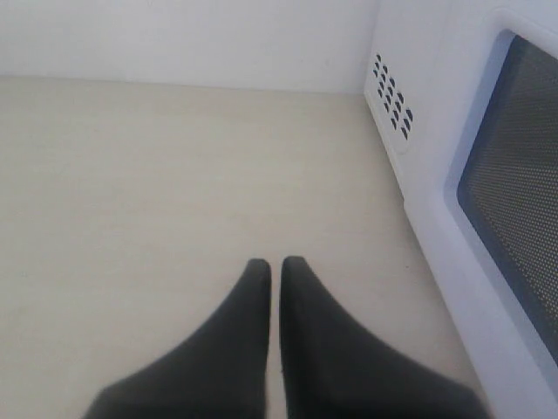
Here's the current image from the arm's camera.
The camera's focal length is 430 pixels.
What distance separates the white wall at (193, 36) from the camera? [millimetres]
Estimated at 613 millimetres.

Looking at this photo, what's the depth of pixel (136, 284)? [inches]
13.7 inches from the camera.

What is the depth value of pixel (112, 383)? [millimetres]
Depth: 281 millimetres.

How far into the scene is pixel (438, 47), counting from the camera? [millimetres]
Its depth is about 367 millimetres.

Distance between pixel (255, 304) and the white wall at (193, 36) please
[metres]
They're about 0.589 metres apart.

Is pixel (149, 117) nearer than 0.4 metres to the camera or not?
nope

